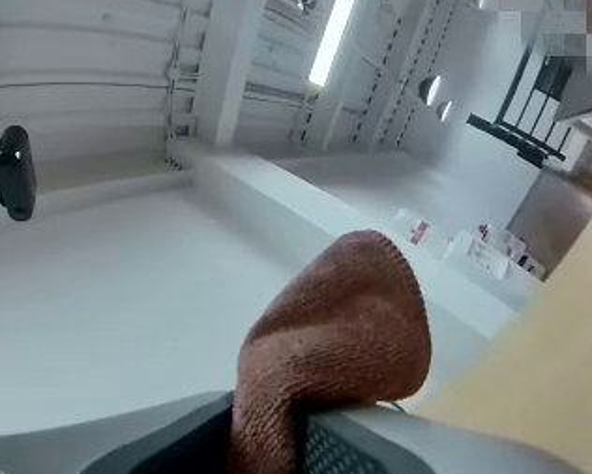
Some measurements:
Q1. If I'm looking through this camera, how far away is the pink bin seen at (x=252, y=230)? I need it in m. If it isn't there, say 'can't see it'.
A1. can't see it

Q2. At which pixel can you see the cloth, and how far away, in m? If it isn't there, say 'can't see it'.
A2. (x=317, y=377), 0.081 metres

